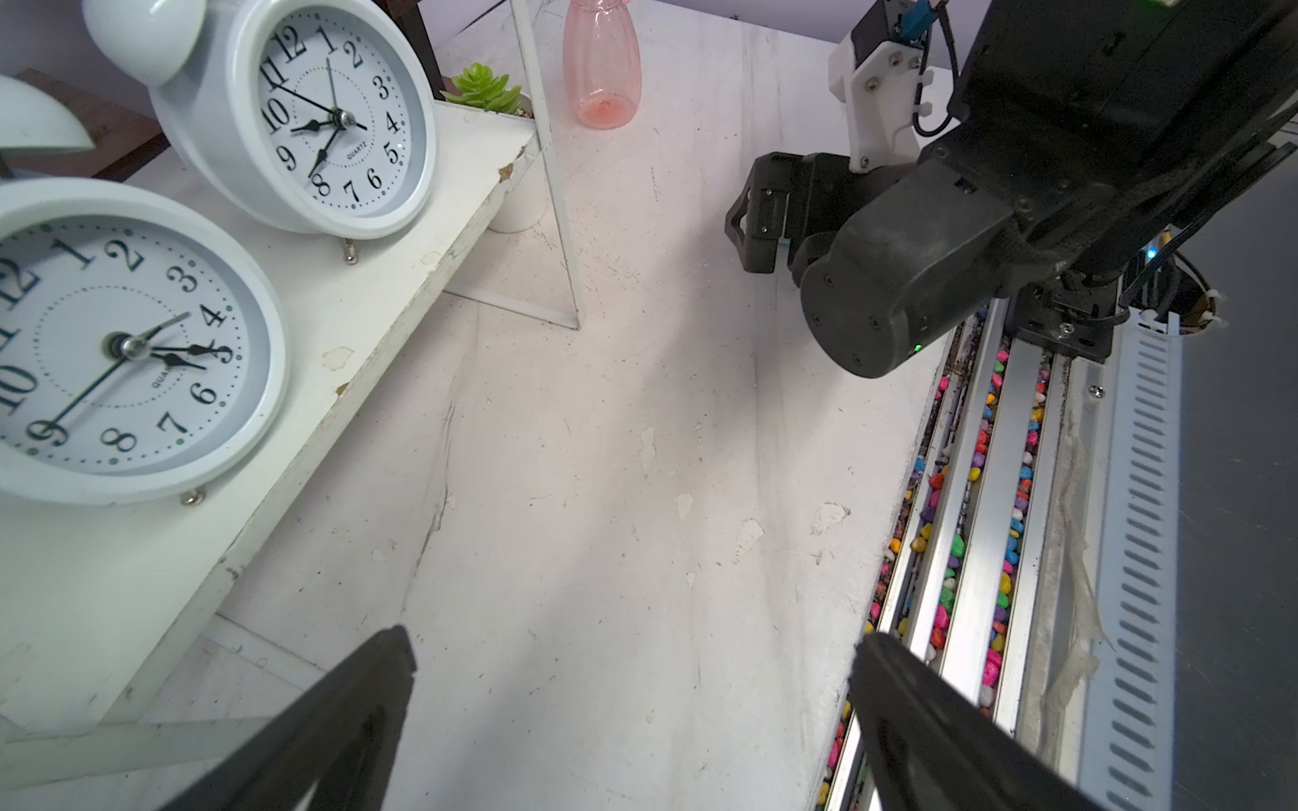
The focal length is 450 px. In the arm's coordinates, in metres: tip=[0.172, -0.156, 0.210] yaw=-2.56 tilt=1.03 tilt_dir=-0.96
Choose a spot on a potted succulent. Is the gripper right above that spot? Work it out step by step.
Potted succulent: at (484, 88)
Where the gripper would land: (655, 688)
Offset right in the image ≈ -0.127 m
Offset up in the image ≈ 0.391 m
Image right, in the arm's axes = (cos(yaw), sin(yaw)) = (cos(-2.56), sin(-2.56)) = (-0.836, -0.549)
Image up, in the arm's axes = (-sin(yaw), cos(yaw)) = (0.549, -0.836)
Move = offset right × image right + offset up × image up = -0.127 × (-0.836, -0.549) + 0.391 × (0.549, -0.836) = (0.321, -0.257) m
New position = tip + move = (0.172, -0.156) + (0.321, -0.257) = (0.493, -0.413) m
Length of the move = √(0.321² + (-0.257)²) = 0.411 m
Lined up (within 0.02 m)? 0.411 ≥ 0.02, so no
